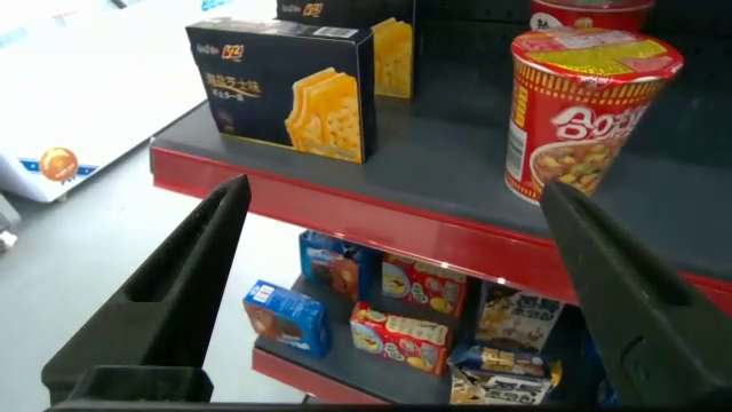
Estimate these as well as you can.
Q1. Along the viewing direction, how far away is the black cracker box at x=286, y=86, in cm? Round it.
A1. Approximately 29 cm.

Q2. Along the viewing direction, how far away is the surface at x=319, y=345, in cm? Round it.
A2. Approximately 59 cm.

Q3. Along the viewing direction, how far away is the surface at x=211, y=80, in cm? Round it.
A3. Approximately 32 cm.

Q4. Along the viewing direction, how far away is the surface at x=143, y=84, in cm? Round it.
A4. Approximately 188 cm.

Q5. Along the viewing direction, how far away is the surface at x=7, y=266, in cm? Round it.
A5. Approximately 135 cm.

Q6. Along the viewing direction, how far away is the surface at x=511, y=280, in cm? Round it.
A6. Approximately 26 cm.

